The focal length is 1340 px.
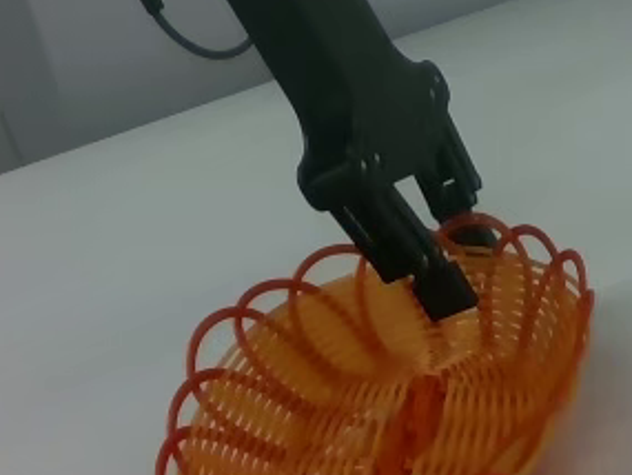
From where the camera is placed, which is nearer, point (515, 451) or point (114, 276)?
point (515, 451)

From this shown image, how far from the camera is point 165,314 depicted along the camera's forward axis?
0.604m

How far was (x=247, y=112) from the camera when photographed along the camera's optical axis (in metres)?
0.834

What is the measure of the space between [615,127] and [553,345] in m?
0.260

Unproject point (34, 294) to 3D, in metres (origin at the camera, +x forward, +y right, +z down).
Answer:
(0.661, -0.134, 0.027)

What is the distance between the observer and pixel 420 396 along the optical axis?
45.0 centimetres

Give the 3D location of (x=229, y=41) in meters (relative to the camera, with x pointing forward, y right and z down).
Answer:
(0.876, -0.056, -0.127)

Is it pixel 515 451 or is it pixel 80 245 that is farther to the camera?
pixel 80 245

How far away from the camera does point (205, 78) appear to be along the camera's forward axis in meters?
0.876

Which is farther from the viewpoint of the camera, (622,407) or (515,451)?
(622,407)

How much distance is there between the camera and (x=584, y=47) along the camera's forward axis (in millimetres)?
785

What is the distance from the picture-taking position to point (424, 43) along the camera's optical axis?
0.872 m

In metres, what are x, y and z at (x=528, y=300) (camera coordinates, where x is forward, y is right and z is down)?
(0.453, 0.072, 0.022)

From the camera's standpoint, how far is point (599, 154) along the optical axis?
2.092ft

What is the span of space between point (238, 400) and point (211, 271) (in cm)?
18.2

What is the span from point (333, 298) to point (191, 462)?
8.9cm

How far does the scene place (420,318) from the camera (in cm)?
48.0

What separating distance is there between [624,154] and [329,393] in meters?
0.232

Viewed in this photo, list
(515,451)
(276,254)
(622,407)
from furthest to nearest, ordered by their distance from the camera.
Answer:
(276,254)
(622,407)
(515,451)

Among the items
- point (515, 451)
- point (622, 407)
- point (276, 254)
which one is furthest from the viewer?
point (276, 254)

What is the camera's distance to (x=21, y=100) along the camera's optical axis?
892 millimetres

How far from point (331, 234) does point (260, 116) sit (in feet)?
0.662

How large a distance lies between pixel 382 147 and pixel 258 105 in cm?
42.3
